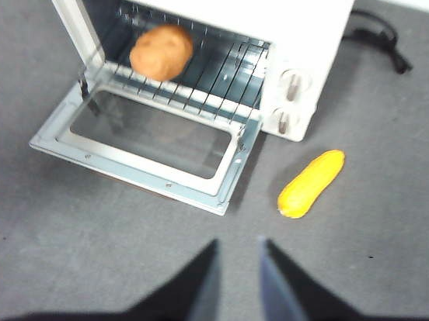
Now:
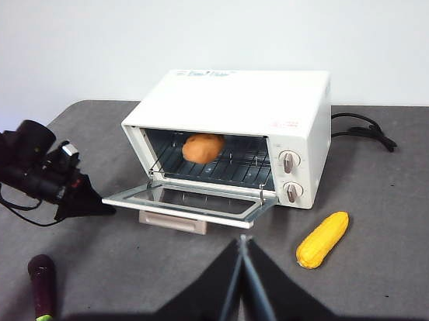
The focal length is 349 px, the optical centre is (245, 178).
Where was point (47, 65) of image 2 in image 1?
out of view
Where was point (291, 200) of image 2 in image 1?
[282, 131]
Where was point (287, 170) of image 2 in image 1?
[290, 98]
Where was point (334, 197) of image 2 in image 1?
[326, 125]
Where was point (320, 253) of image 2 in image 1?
[307, 203]
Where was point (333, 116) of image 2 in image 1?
hidden
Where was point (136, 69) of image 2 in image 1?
out of view
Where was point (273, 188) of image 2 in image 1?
[257, 108]
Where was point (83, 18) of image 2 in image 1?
out of view
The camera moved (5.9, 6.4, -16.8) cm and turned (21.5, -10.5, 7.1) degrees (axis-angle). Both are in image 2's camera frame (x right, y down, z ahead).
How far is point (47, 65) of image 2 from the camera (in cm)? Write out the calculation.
In image 1: out of view, so can't triangulate
Depth by eye ≈ 112.3 cm
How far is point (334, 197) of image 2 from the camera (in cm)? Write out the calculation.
In image 1: (326, 125)
Lens distortion: small
Without the rotation = (326, 125) rotated by (-21.5, 10.5, -7.1) degrees = (399, 244)
Shift in x = 399 − 334 = 65 px
Pixels from centre = 399 − 245 = 154 px
Depth = (focal length × move right − pixels from centre × move ahead) / shift = (349 × 5.9 − 154 × (-16.8)) / 65 = (2059.1 − (-2587.2)) / 65 = 4646.3 / 65 = 71.5 cm
